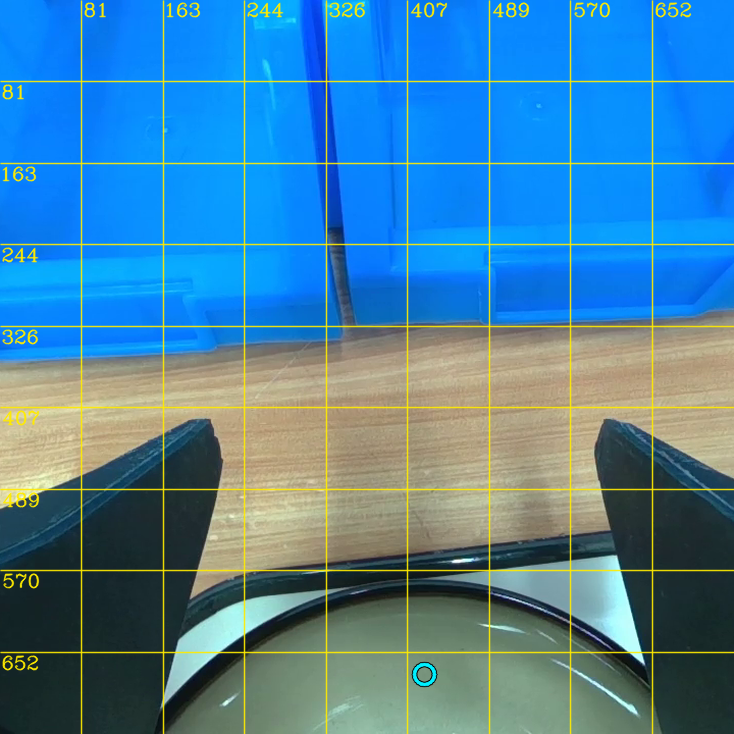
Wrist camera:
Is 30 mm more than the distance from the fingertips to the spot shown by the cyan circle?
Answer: no
